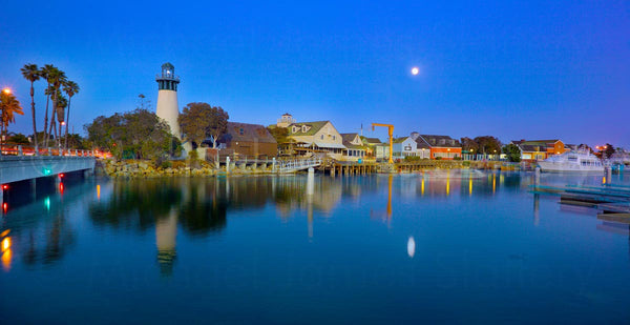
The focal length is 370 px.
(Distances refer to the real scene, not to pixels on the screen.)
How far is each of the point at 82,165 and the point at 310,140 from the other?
35.8 meters

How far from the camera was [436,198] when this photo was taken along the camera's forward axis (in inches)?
1275

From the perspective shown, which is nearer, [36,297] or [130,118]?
[36,297]

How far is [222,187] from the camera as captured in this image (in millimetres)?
35531

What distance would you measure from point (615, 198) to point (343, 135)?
55238 mm

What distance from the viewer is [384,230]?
18609mm

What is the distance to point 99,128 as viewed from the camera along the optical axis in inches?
1925

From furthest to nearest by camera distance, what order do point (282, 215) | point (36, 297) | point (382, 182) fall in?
1. point (382, 182)
2. point (282, 215)
3. point (36, 297)

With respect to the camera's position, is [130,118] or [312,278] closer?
[312,278]

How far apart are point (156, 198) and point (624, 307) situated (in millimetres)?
27094

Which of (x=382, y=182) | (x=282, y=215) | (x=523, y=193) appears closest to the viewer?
(x=282, y=215)

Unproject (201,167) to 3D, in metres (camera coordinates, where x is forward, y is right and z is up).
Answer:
(49.22, -15.31, -0.71)

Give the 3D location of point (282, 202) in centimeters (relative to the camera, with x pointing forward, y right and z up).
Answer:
(2720, -238, -296)

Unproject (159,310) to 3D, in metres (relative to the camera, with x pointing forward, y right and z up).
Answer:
(9.02, -3.84, -3.65)

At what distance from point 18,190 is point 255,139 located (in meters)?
32.5

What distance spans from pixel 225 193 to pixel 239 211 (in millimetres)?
9206

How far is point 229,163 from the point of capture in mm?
50094

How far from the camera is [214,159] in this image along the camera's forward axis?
51094mm

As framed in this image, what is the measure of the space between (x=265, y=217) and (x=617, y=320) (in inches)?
647

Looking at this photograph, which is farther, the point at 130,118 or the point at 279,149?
the point at 279,149

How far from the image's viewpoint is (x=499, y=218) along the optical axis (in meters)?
23.0

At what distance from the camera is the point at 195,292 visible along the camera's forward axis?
10.1 m

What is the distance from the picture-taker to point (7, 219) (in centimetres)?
1886
